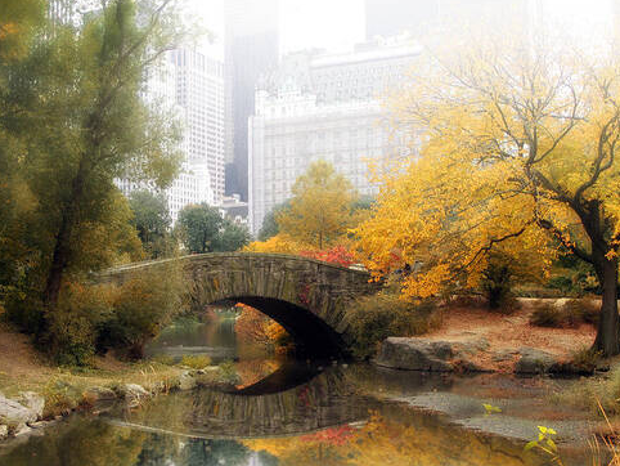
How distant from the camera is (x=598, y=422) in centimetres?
926

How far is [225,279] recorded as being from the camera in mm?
19174

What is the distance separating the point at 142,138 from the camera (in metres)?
15.4

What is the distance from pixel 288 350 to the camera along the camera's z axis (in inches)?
1022

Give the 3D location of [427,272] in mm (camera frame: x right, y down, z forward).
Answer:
(2709, 901, 16920)

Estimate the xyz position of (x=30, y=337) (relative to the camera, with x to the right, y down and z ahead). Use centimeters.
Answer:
(-577, 216, 1522)

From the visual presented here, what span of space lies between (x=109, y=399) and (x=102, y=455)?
4.57 meters

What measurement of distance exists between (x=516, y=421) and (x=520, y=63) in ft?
24.2

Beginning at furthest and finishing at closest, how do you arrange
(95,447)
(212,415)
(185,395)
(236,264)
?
1. (236,264)
2. (185,395)
3. (212,415)
4. (95,447)

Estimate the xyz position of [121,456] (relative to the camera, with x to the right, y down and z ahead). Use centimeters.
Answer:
(-216, 255, 849)

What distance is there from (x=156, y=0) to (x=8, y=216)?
5833 mm

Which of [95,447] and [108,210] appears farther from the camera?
[108,210]

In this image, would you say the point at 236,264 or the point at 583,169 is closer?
the point at 583,169

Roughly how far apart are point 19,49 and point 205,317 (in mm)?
36066

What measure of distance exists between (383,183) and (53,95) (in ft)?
26.3

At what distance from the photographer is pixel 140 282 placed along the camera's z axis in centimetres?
1650

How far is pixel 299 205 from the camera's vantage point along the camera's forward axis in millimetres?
39818

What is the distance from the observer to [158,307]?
16.4 m

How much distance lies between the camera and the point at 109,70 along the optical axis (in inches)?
602

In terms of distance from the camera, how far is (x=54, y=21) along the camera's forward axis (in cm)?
1469

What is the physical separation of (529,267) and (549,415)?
34.9 ft

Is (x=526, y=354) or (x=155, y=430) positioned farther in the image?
(x=526, y=354)

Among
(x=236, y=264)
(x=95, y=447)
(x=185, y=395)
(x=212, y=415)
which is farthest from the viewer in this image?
(x=236, y=264)
